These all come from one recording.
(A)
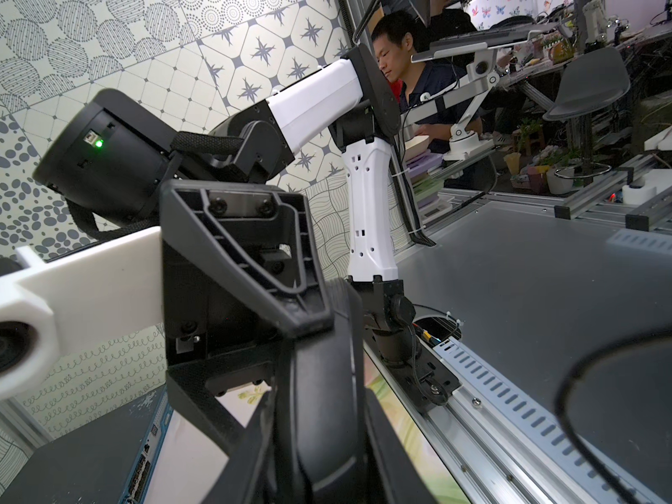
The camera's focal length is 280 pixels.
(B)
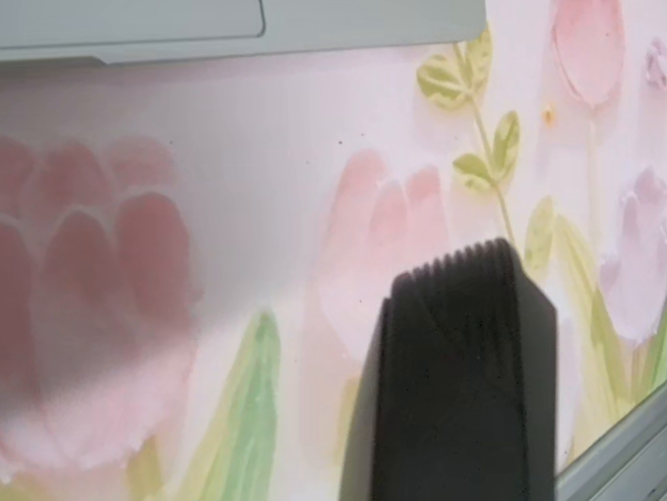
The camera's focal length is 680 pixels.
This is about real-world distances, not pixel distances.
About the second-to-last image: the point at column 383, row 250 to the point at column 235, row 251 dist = 33.0 cm
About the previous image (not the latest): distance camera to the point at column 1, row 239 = 51.6 cm
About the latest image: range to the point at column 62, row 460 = 17.1 cm
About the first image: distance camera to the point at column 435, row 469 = 33.6 cm
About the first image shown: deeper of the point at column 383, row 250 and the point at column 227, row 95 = the point at column 227, row 95
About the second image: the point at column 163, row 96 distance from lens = 17.5 cm
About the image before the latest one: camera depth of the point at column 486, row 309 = 51.1 cm
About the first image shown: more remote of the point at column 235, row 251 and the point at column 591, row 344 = the point at column 591, row 344
